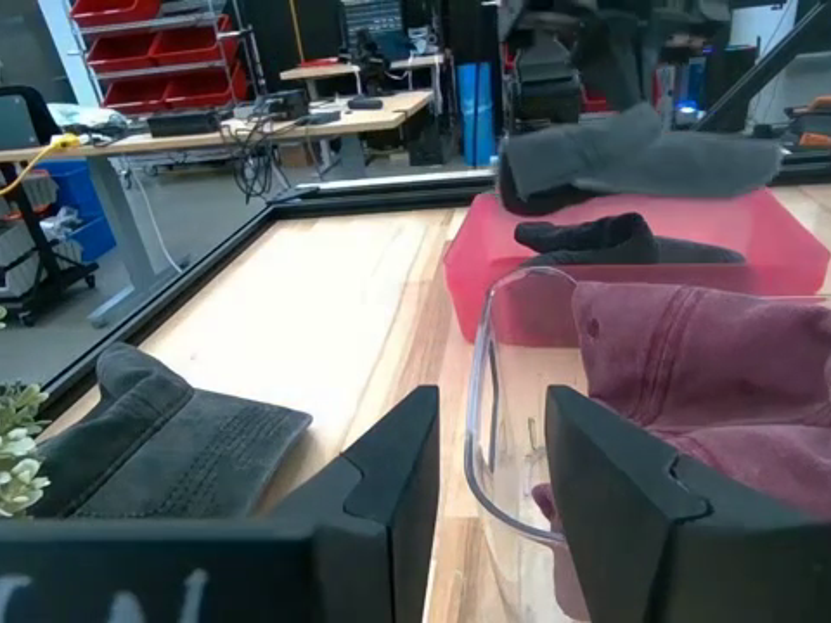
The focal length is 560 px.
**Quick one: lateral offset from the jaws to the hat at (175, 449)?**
left 6.1 in

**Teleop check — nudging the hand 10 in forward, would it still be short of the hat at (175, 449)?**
no

